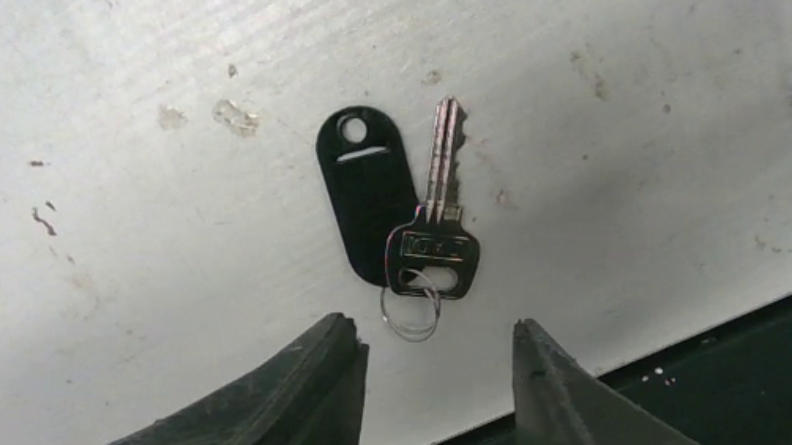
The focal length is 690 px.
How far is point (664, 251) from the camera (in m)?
0.183
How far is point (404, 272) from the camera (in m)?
0.185
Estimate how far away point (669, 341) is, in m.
0.191
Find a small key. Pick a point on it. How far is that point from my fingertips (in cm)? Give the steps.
Where the fingertips would meet: at (433, 329), depth ≈ 14.9 cm
Small key: at (429, 242), depth ≈ 18.2 cm
Ahead = object depth - fingertip depth = 18.2 - 14.9 = 3.3 cm
Right of the fingertips ≈ -0.2 cm
Down from the fingertips ≈ -1.9 cm
Distance = √(ahead² + right² + down²) = √(3.3² + (-0.2)² + (-1.9)²) = 3.8 cm
